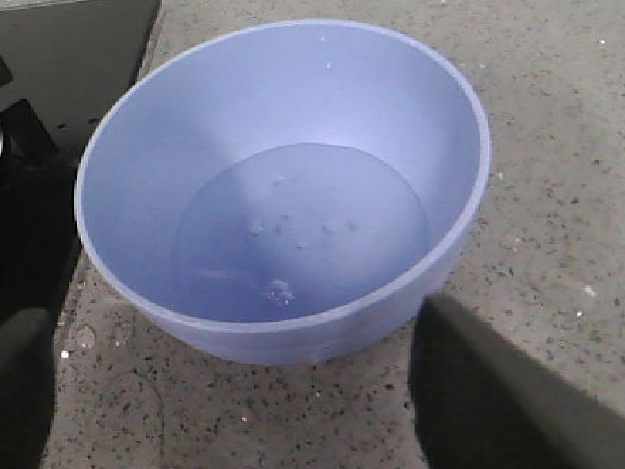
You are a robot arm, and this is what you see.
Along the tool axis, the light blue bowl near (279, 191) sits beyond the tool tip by 19 centimeters.
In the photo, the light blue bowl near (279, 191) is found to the right of the gripper.
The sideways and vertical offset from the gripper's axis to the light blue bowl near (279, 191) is 2 centimeters right and 5 centimeters down.
